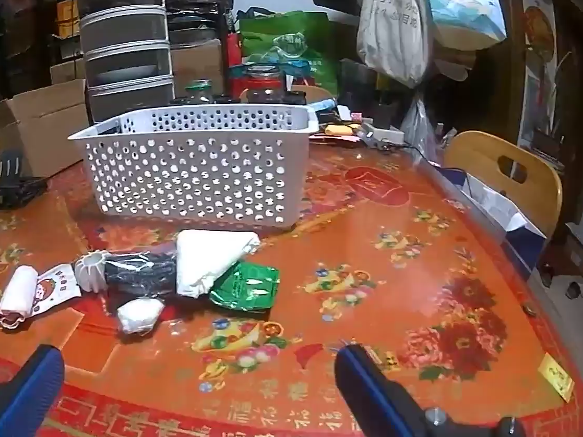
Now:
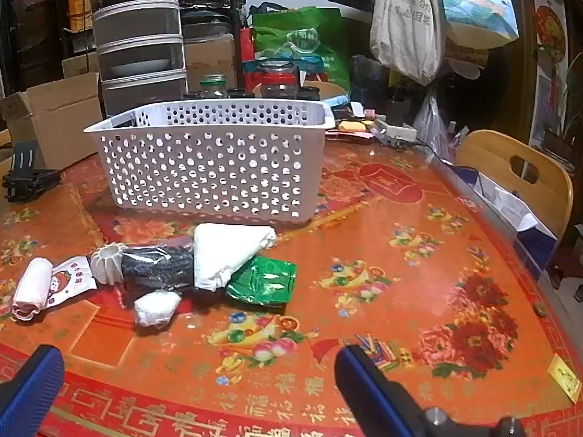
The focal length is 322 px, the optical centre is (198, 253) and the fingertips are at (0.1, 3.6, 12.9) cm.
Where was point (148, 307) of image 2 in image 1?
[131, 314]
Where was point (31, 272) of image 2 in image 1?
[16, 281]
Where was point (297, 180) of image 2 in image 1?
[281, 185]
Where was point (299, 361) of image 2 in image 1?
[283, 367]
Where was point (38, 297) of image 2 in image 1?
[24, 305]
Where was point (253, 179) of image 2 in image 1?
[237, 185]
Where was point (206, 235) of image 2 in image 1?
[189, 242]
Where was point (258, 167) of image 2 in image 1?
[242, 173]
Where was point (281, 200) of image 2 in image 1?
[265, 205]
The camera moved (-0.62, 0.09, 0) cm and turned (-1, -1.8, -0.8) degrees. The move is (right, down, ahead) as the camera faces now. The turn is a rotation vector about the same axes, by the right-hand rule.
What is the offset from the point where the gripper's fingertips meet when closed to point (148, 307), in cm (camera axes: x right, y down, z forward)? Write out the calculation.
Same point in image 1: (131, 314)
Lens distortion: small
Without the rotation = (131, 314) rotated by (1, 1.8, 0.8) degrees = (141, 307)
Parallax in x = 141 − 148 = -7 px, too small to triangulate
Estimated depth ≈ 24.6 cm
Right of the camera = (x − centre x) × depth / focal length = (148 − 198) × 24.6 / 322 = -3.8 cm
Down from the camera = (y − centre y) × depth / focal length = (307 − 253) × 24.6 / 322 = 4.1 cm
Offset = (right, down, depth) − fingertips = (-3.8, 4.1, 24.6) − (0.1, 3.6, 12.9) = (-3.9, 0.5, 11.7) cm
Between the fingers? no
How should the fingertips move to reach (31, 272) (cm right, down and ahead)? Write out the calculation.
Same point in image 1: (16, 281)
Lens distortion: too large to triangulate
Estimated depth ≈ 29.3 cm
Right of the camera ≈ -17.0 cm
Down from the camera ≈ 2.0 cm
Offset = (right, down, depth) − fingertips = (-17.0, 2.0, 29.3) − (0.1, 3.6, 12.9) = (-17.1, -1.6, 16.4) cm
Between the fingers? no
